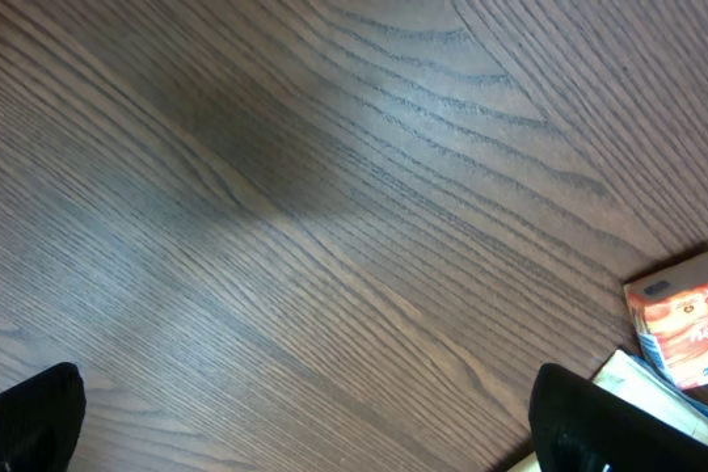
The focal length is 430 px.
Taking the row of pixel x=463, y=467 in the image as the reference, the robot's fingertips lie above it.
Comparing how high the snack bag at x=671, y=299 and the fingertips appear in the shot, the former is higher.
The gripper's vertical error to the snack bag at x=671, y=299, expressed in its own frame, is 6.2 cm down.
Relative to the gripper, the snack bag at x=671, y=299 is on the right.
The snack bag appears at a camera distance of 23.4 cm.
